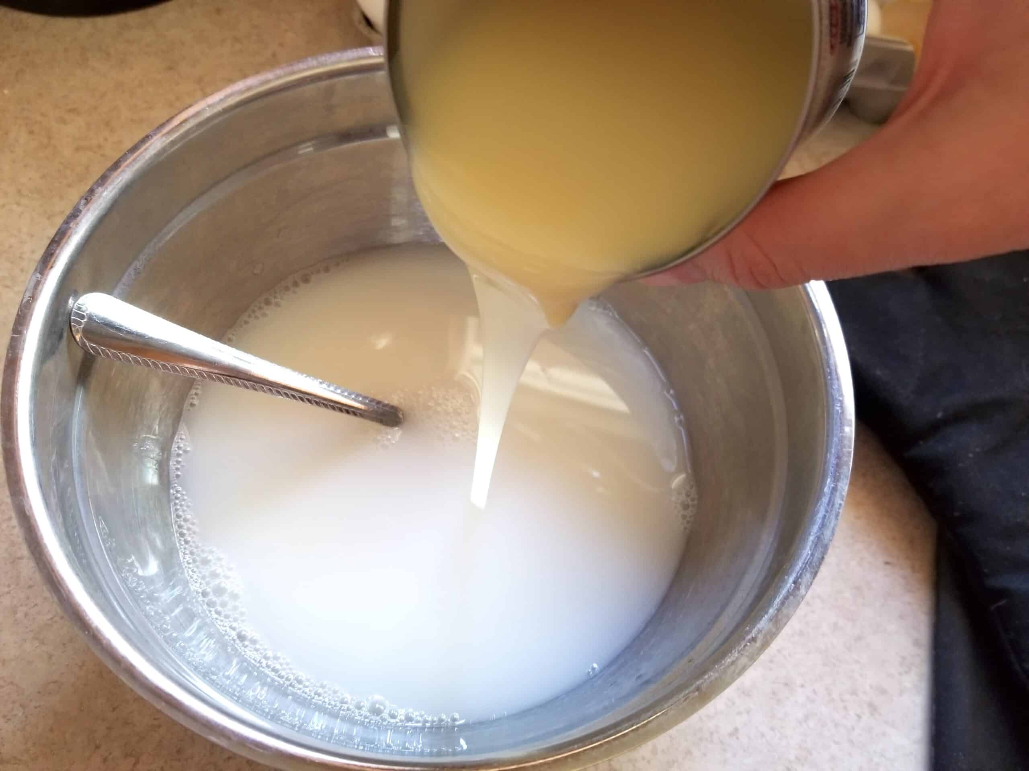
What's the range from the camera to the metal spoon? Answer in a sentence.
That's 271 millimetres.
